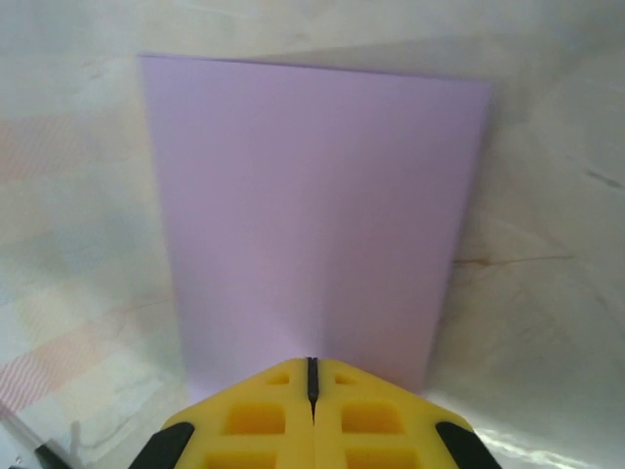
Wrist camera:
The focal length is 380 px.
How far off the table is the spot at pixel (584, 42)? 0.0 centimetres
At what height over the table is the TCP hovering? 1.5 centimetres
